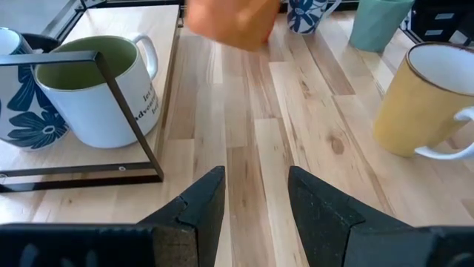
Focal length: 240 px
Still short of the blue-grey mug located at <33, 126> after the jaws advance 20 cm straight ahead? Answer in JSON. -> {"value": false}
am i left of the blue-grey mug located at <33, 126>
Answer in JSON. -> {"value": false}
